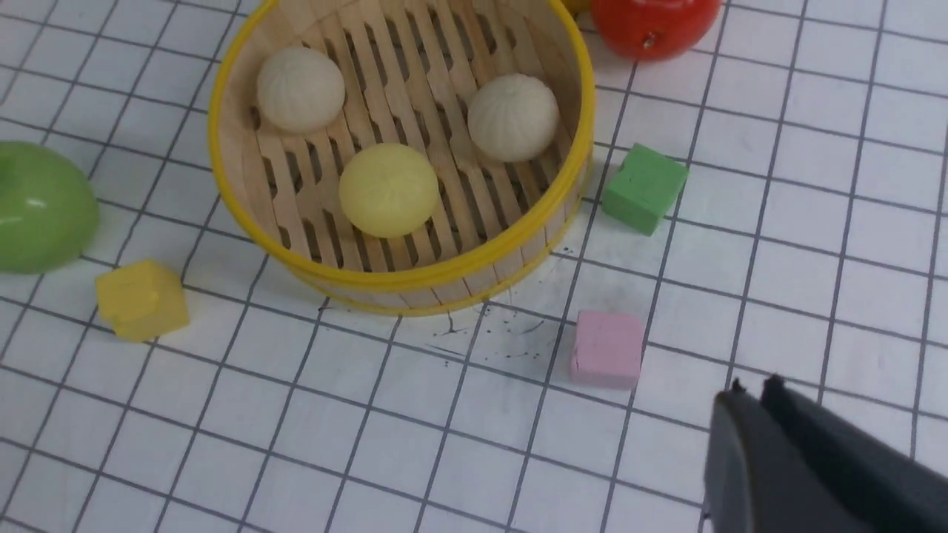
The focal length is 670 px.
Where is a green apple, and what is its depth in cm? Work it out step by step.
Pixel: (47, 198)
Endpoints: (49, 149), (49, 270)
Span in pixels = 270 - 149 = 121 px
True span ≈ 7.5 cm
Distance from the camera = focal length × true span / span in pixels = 670 × 7.5 / 121 = 41.5 cm
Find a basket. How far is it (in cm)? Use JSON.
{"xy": [416, 50], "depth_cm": 43.6}
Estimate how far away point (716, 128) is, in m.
0.426
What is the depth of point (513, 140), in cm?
37.6
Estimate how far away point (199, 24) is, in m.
0.504
